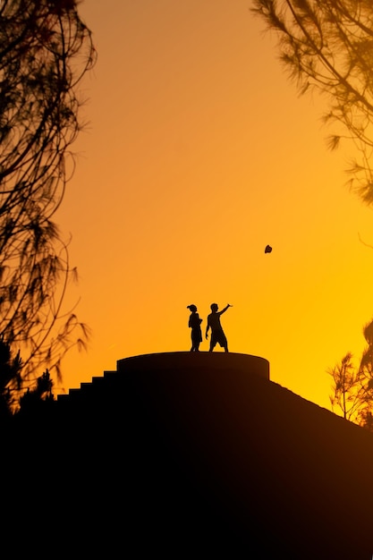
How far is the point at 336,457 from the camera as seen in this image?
1809 centimetres

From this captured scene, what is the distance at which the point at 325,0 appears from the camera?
512 inches

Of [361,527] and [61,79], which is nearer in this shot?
[61,79]

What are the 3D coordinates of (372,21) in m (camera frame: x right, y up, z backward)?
(2.84, 3.95, -12.48)

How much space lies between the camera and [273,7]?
44.9 feet

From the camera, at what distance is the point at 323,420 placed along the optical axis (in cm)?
2030

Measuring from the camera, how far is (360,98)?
12734mm

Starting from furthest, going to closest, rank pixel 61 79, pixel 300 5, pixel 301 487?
1. pixel 301 487
2. pixel 300 5
3. pixel 61 79

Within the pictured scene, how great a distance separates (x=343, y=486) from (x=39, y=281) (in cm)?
911

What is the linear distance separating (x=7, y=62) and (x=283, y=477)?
9815 millimetres

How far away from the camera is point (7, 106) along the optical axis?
1074 cm

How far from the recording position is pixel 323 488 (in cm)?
1631

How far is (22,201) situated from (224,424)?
936 cm

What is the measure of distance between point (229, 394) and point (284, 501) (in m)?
4.65

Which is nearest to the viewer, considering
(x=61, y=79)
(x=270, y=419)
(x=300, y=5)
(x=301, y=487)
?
(x=61, y=79)

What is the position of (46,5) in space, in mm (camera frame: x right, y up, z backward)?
(-1936, 3804, -11336)

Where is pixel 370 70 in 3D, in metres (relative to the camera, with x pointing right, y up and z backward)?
(2.87, 3.27, -12.72)

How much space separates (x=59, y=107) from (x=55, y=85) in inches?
15.7

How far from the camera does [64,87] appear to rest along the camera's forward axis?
11.4 metres

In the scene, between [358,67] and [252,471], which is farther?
[252,471]

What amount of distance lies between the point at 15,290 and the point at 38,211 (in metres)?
1.09

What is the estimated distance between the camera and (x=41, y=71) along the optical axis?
11.2 m

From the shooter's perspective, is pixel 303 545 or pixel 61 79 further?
pixel 303 545
